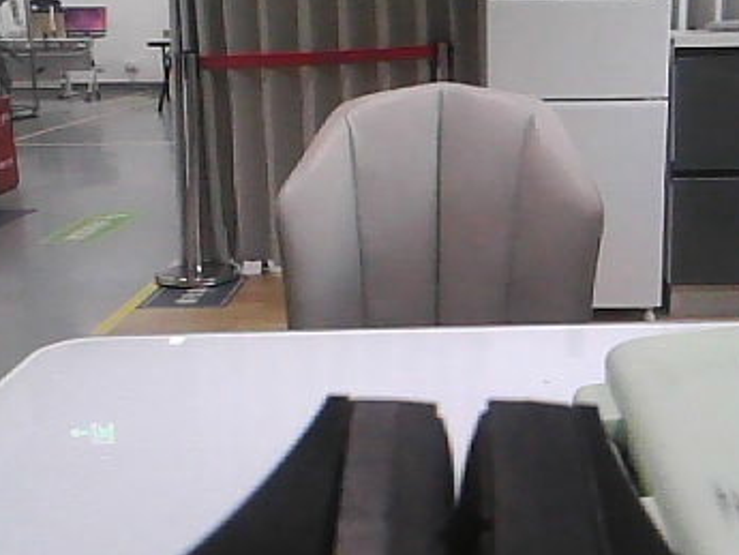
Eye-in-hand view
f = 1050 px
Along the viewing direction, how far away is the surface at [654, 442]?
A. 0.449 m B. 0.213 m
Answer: A.
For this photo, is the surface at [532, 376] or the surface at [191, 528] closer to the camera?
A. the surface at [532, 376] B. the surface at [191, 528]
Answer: B.
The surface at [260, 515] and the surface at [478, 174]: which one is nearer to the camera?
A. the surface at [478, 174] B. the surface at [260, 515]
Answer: B.
